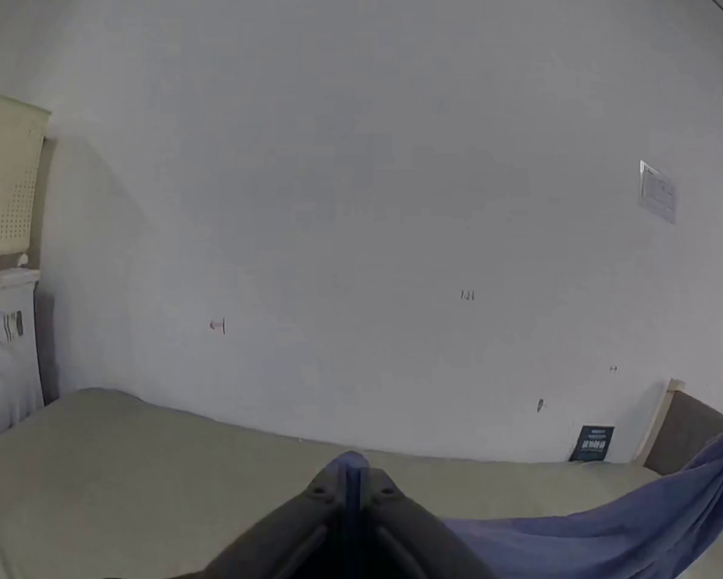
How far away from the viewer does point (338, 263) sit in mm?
855

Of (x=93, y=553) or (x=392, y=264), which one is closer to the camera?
(x=93, y=553)

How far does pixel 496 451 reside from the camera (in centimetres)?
94.0

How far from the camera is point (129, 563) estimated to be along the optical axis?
0.327 m

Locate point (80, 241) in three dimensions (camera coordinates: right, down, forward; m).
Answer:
(-0.844, -0.171, 0.808)

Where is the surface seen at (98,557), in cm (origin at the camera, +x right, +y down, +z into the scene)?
(-41.4, 40.3, 31.1)

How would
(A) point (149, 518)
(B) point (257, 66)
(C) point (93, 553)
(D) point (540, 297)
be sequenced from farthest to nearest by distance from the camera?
(D) point (540, 297), (B) point (257, 66), (A) point (149, 518), (C) point (93, 553)

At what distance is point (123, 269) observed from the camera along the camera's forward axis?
2.709 ft

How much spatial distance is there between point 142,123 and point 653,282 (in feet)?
5.528

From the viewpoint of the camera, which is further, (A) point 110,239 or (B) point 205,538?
(A) point 110,239

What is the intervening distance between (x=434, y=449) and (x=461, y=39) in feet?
3.939

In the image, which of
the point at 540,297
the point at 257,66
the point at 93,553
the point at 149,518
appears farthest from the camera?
the point at 540,297

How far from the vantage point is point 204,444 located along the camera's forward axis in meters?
0.723

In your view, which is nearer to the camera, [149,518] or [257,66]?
[149,518]

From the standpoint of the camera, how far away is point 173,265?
32.83 inches

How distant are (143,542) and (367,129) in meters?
1.000

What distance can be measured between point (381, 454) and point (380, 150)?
807 mm

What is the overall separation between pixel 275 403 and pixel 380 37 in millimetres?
1051

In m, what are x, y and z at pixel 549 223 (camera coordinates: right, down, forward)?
(0.527, -0.197, 0.871)

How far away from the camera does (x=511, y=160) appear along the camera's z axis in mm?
846

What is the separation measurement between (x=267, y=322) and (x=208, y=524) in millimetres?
511

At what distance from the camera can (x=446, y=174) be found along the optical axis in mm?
843

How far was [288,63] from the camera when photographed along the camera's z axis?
2.576 ft
